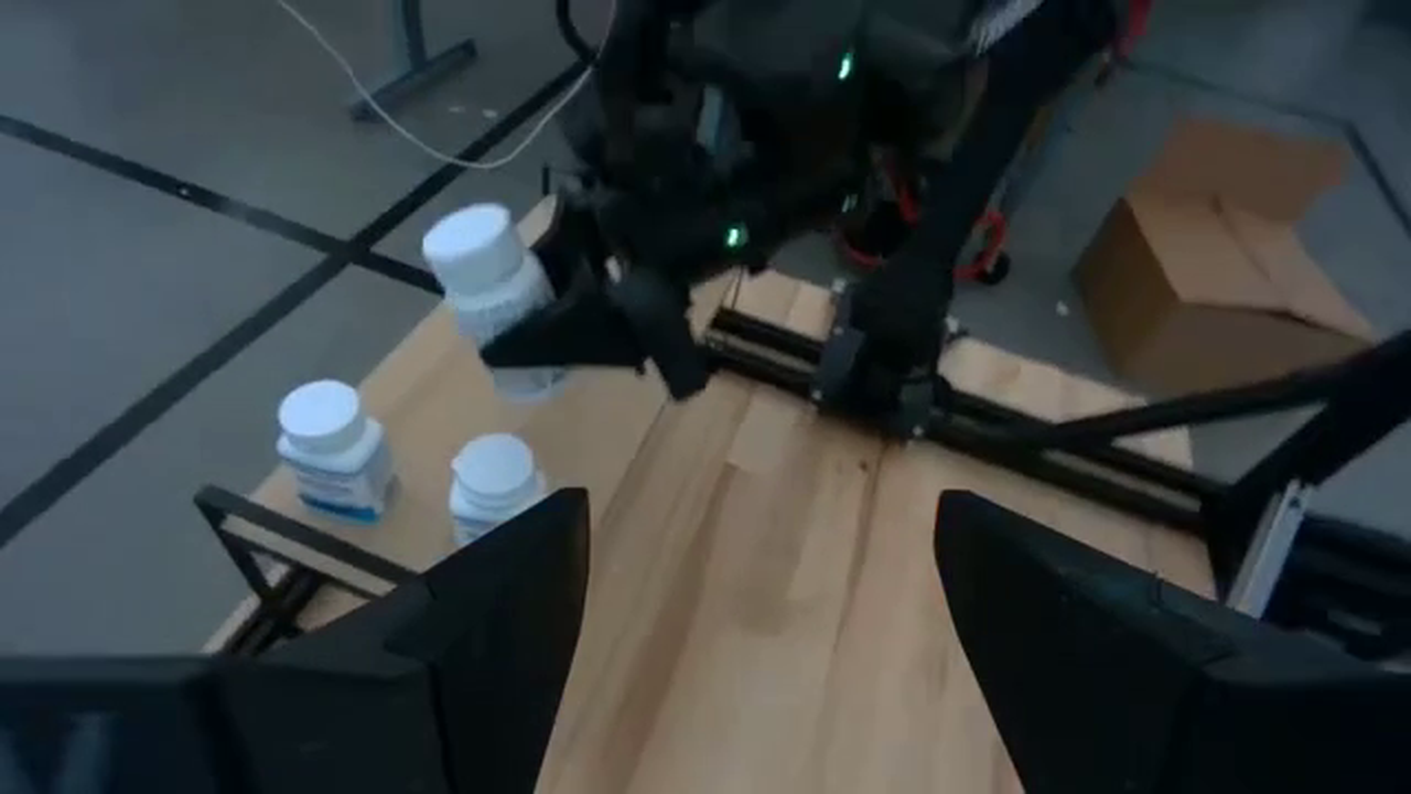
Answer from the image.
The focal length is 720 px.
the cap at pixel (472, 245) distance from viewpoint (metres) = 0.315
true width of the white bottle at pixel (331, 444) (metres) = 0.049
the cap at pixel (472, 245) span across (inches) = 1.6
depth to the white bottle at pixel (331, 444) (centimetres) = 37.1
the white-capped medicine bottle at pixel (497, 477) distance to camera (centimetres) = 36.1
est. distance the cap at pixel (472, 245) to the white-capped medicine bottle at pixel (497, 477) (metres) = 0.116
